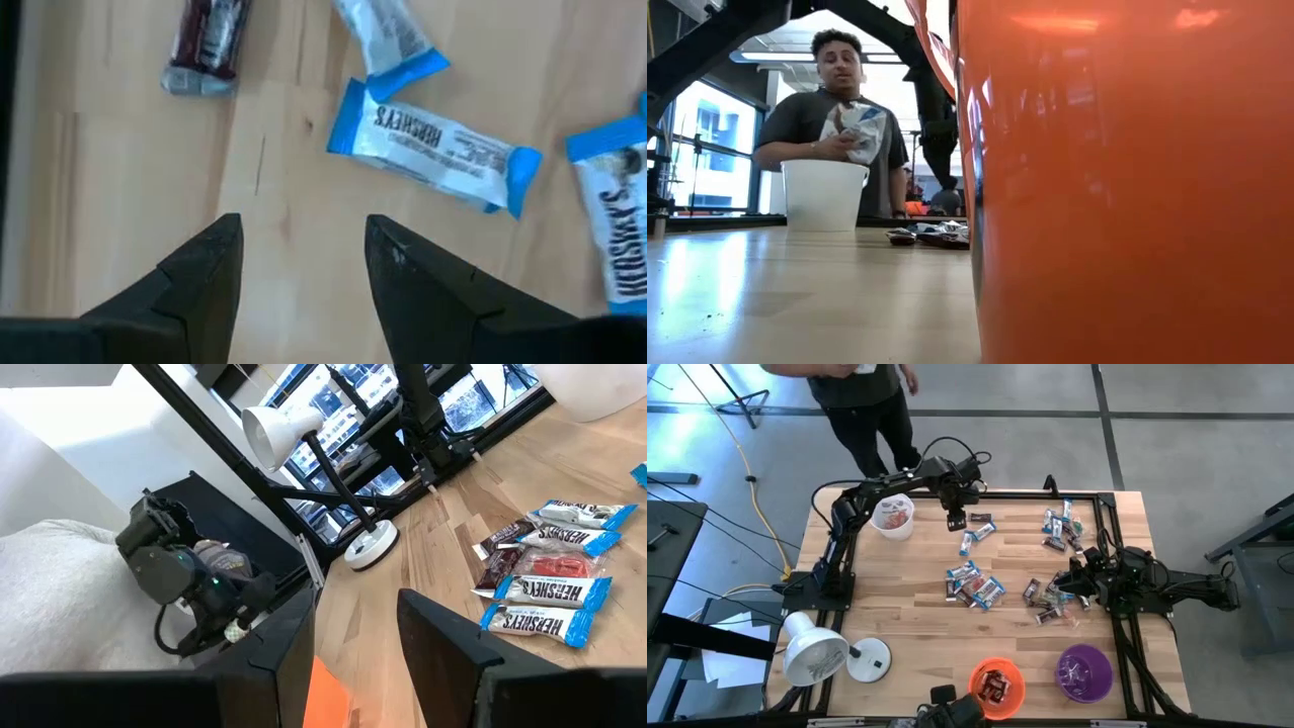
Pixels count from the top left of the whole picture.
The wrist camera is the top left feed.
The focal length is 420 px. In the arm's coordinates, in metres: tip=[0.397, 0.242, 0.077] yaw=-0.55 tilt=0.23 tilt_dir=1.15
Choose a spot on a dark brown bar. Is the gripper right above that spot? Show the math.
Dark brown bar: pixel (218, 4)
Spot straight below the gripper: (298, 183)
Offset right in the picture ≈ -0.033 m
Offset up in the picture ≈ 0.075 m
Picture right, in the arm's axes = (cos(yaw), sin(yaw)) = (cos(-0.55), sin(-0.55)) = (0.853, -0.523)
Picture up, in the arm's axes = (-sin(yaw), cos(yaw)) = (0.523, 0.853)
Move = offset right · picture right + offset up · picture up = -0.033 · (0.853, -0.523) + 0.075 · (0.523, 0.853) = (0.011, 0.081) m
New position = tip + move = (0.397, 0.242) + (0.011, 0.081) = (0.408, 0.323) m
Length of the move = √(0.011² + 0.081²) = 0.082 m
Lined up (within 0.02 m)? 0.082 ≥ 0.02, so no
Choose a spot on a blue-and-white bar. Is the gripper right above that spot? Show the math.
Blue-and-white bar: pixel (433, 149)
Spot straight below the gripper: (298, 183)
Offset right in the picture ≈ 0.056 m
Offset up in the picture ≈ 0.016 m
Picture right, in the arm's axes = (cos(yaw), sin(yaw)) = (cos(-0.55), sin(-0.55)) = (0.853, -0.523)
Picture up, in the arm's axes = (-sin(yaw), cos(yaw)) = (0.523, 0.853)
Move = offset right · picture right + offset up · picture up = 0.056 · (0.853, -0.523) + 0.016 · (0.523, 0.853) = (0.056, -0.016) m
New position = tip + move = (0.397, 0.242) + (0.056, -0.016) = (0.453, 0.226) m
Length of the move = √(0.056² + (-0.016)²) = 0.058 m
Lined up (within 0.02 m)? 0.058 ≥ 0.02, so no
